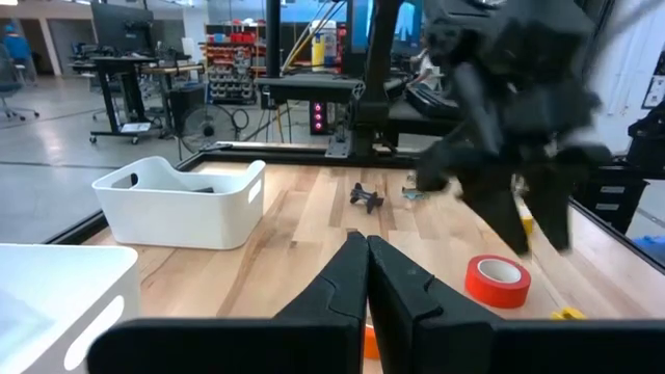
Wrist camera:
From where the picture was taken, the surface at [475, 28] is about 31.4 centimetres away.
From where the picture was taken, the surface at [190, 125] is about 349.6 centimetres away.
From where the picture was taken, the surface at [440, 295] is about 6.5 centimetres away.
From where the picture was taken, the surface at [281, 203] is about 59.7 centimetres away.
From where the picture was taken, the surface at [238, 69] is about 407.6 centimetres away.
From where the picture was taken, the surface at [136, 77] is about 355.5 centimetres away.
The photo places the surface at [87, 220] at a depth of 47.9 centimetres.
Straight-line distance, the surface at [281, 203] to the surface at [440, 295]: 54.5 centimetres.
